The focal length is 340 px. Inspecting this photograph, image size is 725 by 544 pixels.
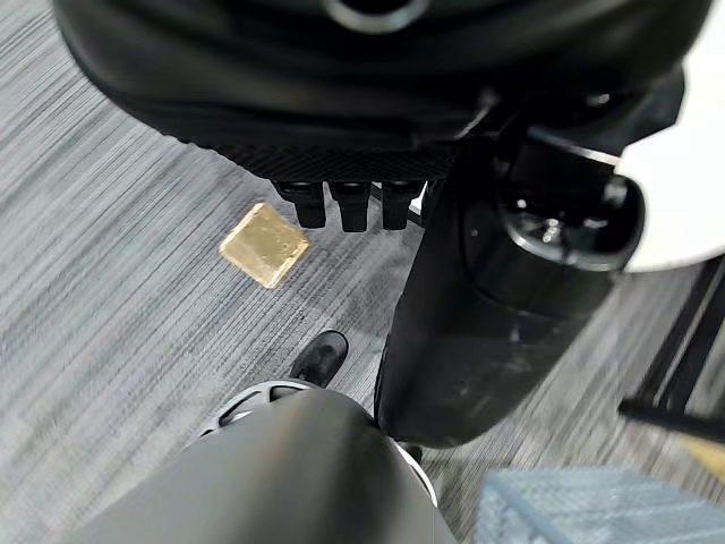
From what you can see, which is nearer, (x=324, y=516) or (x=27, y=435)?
(x=324, y=516)

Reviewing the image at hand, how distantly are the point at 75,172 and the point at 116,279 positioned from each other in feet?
0.65

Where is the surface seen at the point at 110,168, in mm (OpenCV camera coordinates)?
(-460, -201, 591)

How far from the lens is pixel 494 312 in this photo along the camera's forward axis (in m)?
0.06

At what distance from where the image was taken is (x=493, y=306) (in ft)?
0.21

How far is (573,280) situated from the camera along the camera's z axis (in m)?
0.05

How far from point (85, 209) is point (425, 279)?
725 millimetres

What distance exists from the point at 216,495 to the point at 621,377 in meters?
0.82

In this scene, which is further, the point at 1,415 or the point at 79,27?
the point at 1,415

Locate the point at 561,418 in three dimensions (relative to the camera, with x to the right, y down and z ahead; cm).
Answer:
(35.2, 25.6, 66.0)

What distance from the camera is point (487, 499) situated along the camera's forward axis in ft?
2.01

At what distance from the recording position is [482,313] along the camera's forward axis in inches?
2.54

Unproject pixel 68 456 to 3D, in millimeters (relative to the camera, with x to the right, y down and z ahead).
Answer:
(-482, 266, 530)

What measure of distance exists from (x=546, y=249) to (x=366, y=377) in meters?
0.58

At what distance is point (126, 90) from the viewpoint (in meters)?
0.05

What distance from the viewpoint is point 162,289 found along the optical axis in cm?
57.9

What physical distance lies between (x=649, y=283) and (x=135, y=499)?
2.976 ft

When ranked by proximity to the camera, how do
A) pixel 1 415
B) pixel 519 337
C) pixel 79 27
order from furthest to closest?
pixel 1 415, pixel 519 337, pixel 79 27

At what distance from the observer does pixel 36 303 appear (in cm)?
55.0

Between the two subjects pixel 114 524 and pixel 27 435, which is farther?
pixel 27 435

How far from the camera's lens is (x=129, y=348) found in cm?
56.1

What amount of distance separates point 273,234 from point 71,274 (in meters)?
0.33

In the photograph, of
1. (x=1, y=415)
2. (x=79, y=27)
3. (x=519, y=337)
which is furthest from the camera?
(x=1, y=415)
